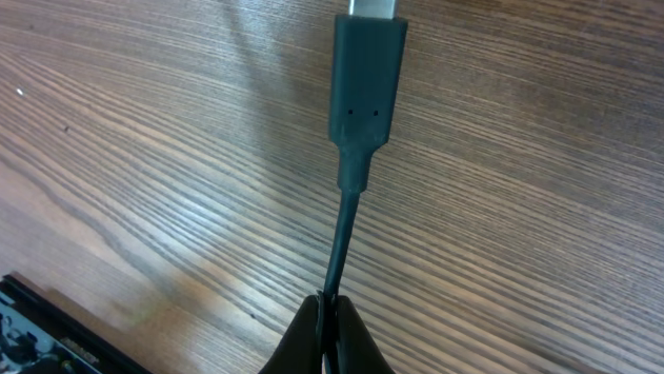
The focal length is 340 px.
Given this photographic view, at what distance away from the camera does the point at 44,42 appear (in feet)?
0.95

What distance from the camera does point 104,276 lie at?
0.31m

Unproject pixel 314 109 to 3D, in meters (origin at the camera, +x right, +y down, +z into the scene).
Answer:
(-0.011, -0.049, 0.215)

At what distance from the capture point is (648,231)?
0.17m

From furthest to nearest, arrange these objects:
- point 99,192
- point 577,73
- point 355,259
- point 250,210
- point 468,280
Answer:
point 99,192 > point 250,210 > point 355,259 > point 468,280 > point 577,73

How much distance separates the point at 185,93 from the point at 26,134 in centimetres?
19.8

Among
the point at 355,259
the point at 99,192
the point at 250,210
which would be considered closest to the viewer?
the point at 355,259

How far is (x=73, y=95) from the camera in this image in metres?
0.29

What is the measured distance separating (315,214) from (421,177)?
7.3cm

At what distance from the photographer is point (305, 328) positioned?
0.07m

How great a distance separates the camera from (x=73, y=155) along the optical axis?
300 mm

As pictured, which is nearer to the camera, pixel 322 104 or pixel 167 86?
pixel 322 104

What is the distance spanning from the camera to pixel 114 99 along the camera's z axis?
10.73 inches

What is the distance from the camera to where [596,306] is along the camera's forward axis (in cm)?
17.9

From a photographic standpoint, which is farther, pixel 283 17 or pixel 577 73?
pixel 283 17

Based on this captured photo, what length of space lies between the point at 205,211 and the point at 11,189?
24.6 cm

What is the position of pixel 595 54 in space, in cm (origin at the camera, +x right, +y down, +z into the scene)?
(12.5, -6.3, 16.2)

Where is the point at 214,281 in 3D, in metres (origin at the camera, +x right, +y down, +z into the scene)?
(-0.092, 0.074, 0.266)

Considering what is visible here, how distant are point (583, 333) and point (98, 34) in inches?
15.31

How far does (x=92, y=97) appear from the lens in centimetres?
28.1

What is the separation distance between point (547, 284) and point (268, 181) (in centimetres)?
17.7
